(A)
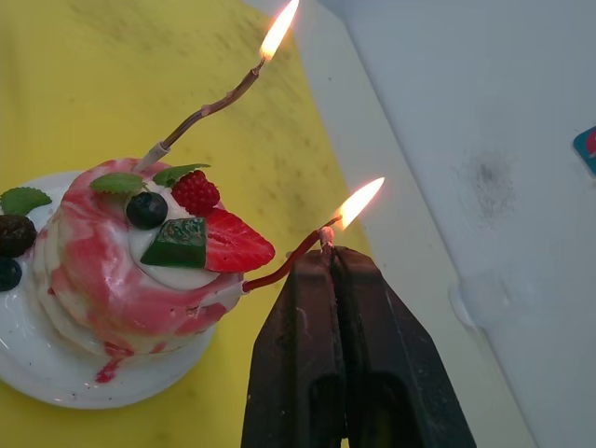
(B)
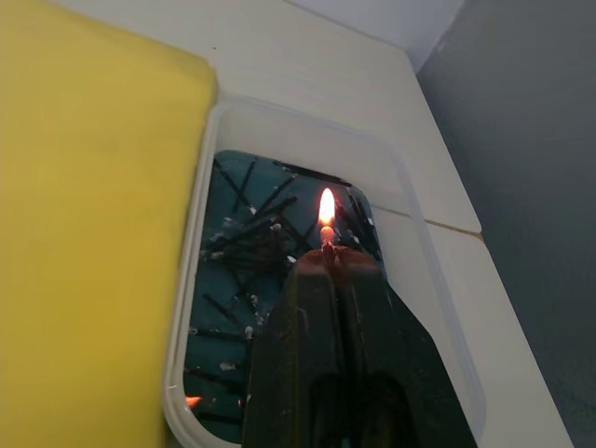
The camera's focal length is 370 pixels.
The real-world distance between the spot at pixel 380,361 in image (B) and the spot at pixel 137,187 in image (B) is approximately 21 cm.
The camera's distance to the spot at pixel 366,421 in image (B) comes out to 6 cm.
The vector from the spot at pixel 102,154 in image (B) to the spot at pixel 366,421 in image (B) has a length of 24 cm.
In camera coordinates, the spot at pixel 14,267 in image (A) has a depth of 15 cm.
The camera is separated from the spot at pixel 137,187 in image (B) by 23 cm.
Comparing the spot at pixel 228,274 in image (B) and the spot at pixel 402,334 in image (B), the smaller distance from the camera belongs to the spot at pixel 402,334 in image (B).
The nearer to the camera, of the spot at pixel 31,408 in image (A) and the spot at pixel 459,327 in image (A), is the spot at pixel 31,408 in image (A).
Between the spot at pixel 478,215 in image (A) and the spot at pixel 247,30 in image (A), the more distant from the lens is the spot at pixel 478,215 in image (A).
